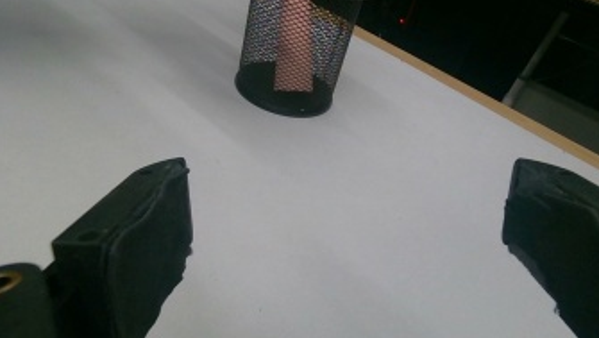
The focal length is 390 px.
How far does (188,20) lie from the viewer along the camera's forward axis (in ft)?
1.298

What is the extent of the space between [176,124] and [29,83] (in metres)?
0.096

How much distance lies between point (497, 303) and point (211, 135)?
19.6 centimetres

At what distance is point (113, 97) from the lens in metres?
0.265

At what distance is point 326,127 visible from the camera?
30.1 centimetres

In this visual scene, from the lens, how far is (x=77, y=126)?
9.21 inches

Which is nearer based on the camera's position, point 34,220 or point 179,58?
point 34,220

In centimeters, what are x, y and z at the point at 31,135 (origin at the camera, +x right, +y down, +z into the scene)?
(-14.8, -1.9, 21.9)

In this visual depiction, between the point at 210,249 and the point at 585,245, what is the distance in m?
0.157

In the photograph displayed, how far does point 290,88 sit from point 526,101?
1558 millimetres

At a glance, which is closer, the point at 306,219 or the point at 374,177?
the point at 306,219

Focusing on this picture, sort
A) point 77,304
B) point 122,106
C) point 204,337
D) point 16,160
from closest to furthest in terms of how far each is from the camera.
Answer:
point 77,304 < point 204,337 < point 16,160 < point 122,106

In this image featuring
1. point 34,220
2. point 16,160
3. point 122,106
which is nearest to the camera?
point 34,220

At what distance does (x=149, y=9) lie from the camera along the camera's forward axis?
0.391 metres

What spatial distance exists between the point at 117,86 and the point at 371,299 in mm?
220

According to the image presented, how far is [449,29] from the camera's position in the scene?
1.639m

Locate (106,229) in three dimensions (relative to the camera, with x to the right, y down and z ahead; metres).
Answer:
(-0.032, 0.010, 0.066)

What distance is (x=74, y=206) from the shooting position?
190mm

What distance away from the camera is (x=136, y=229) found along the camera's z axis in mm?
70

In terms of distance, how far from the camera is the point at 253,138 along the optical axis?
0.875ft

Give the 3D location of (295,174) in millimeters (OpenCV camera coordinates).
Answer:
(-2, 3, 248)

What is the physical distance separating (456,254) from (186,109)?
20.0 cm

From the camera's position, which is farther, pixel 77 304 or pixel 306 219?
pixel 306 219
